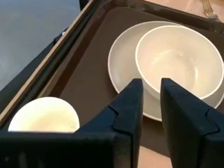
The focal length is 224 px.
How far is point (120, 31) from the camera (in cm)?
51.0
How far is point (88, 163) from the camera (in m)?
0.037
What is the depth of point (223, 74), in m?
0.371
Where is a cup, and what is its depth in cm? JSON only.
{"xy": [43, 118], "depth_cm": 29.8}
